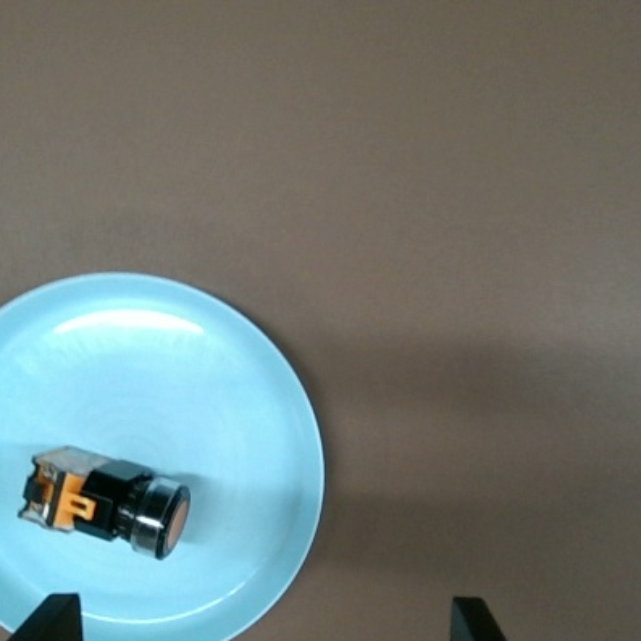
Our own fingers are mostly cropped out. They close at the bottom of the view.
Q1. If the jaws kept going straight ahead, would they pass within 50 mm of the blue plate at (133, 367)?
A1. no

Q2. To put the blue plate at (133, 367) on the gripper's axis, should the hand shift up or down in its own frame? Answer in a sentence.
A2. It's up in the gripper's frame.

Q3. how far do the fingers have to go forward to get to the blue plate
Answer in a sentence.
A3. The blue plate is 139 mm ahead.

